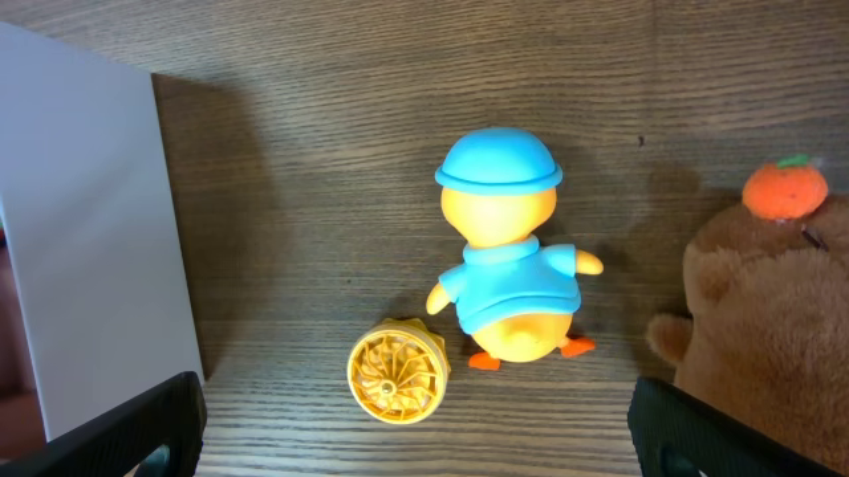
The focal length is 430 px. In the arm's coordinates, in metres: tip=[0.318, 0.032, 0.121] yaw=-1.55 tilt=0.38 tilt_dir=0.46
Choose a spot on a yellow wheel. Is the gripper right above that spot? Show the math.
Yellow wheel: pixel (399, 369)
Spot straight below the gripper: (458, 296)
Offset right in the picture ≈ -0.030 m
Offset up in the picture ≈ -0.040 m
Picture right, in the arm's axes = (cos(yaw), sin(yaw)) = (cos(-1.55), sin(-1.55)) = (0.021, -1.000)
Picture up, in the arm's axes = (-sin(yaw), cos(yaw)) = (1.000, 0.021)
Move = offset right × picture right + offset up × picture up = -0.030 × (0.021, -1.000) + (-0.040) × (1.000, 0.021) = (-0.041, 0.029) m
Target = tip + move = (0.318, 0.032) + (-0.041, 0.029) = (0.277, 0.061) m
Length of the move = √((-0.041)² + 0.029²) = 0.050 m
Lined up (within 0.02 m)? 0.050 ≥ 0.02, so no
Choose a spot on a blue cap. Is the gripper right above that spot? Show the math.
Blue cap: pixel (499, 163)
Spot straight below the gripper: (458, 296)
Offset right in the picture ≈ 0.016 m
Offset up in the picture ≈ 0.058 m
Picture right, in the arm's axes = (cos(yaw), sin(yaw)) = (cos(-1.55), sin(-1.55)) = (0.021, -1.000)
Picture up, in the arm's axes = (-sin(yaw), cos(yaw)) = (1.000, 0.021)
Move = offset right × picture right + offset up × picture up = 0.016 × (0.021, -1.000) + 0.058 × (1.000, 0.021) = (0.058, -0.015) m
Target = tip + move = (0.318, 0.032) + (0.058, -0.015) = (0.376, 0.017) m
Length of the move = √(0.058² + (-0.015)²) = 0.060 m
Lined up (within 0.02 m)? 0.060 ≥ 0.02, so no
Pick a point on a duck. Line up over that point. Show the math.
Duck: pixel (511, 286)
Spot straight below the gripper: (458, 296)
Offset right in the picture ≈ 0.022 m
Offset up in the picture ≈ 0.008 m
Picture right, in the arm's axes = (cos(yaw), sin(yaw)) = (cos(-1.55), sin(-1.55)) = (0.021, -1.000)
Picture up, in the arm's axes = (-sin(yaw), cos(yaw)) = (1.000, 0.021)
Move = offset right × picture right + offset up × picture up = 0.022 × (0.021, -1.000) + 0.008 × (1.000, 0.021) = (0.008, -0.022) m
Target = tip + move = (0.318, 0.032) + (0.008, -0.022) = (0.326, 0.010) m
Length of the move = √(0.008² + (-0.022)²) = 0.023 m
Lined up before moving (within 0.02 m)? 0.023 ≥ 0.02, so no
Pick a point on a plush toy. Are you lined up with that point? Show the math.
Plush toy: pixel (756, 353)
Spot straight below the gripper: (458, 296)
Offset right in the picture ≈ 0.104 m
Offset up in the picture ≈ -0.008 m
Picture right, in the arm's axes = (cos(yaw), sin(yaw)) = (cos(-1.55), sin(-1.55)) = (0.021, -1.000)
Picture up, in the arm's axes = (-sin(yaw), cos(yaw)) = (1.000, 0.021)
Move = offset right × picture right + offset up × picture up = 0.104 × (0.021, -1.000) + (-0.008) × (1.000, 0.021) = (-0.006, -0.104) m
Target = tip + move = (0.318, 0.032) + (-0.006, -0.104) = (0.312, -0.072) m
Length of the move = √((-0.006)² + (-0.104)²) = 0.104 m
Lined up (within 0.02 m)? 0.104 ≥ 0.02, so no
